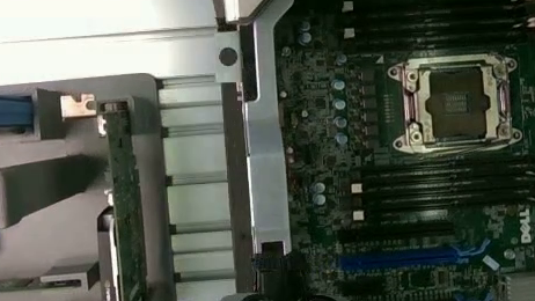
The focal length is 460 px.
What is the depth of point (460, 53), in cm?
35.4
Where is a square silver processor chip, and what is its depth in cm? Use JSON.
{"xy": [455, 95], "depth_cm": 35.3}
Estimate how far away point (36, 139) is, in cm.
32.7
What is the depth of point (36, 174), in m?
0.27
